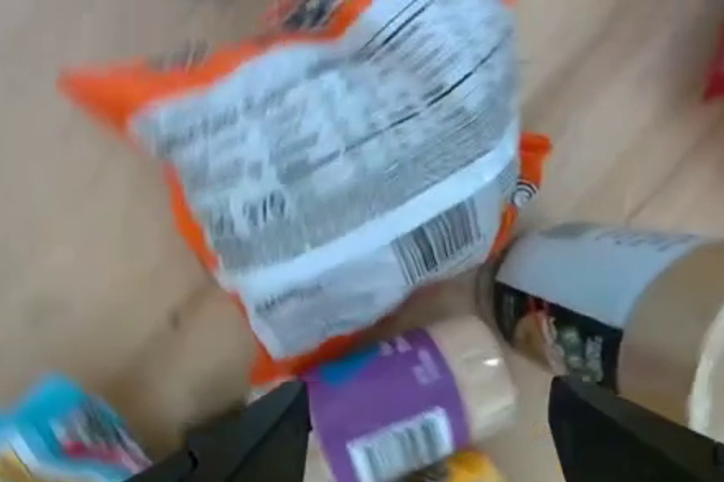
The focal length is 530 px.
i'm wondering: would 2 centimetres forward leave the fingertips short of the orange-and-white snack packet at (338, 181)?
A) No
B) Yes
B)
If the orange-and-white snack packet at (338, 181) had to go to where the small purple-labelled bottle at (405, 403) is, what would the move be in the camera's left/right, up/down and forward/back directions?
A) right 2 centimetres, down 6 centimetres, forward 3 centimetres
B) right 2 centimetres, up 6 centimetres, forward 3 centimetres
A)
